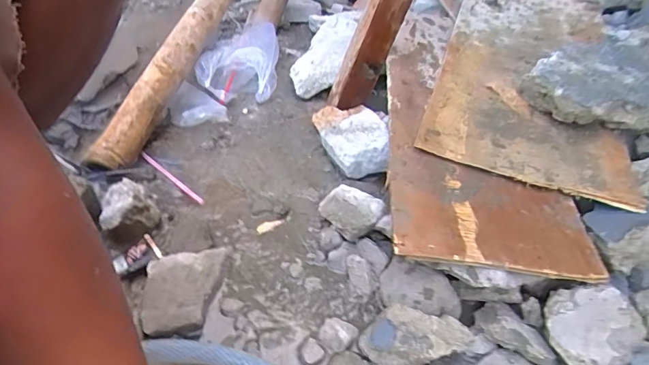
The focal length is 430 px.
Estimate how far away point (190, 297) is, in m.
0.48
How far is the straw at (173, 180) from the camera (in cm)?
68.0
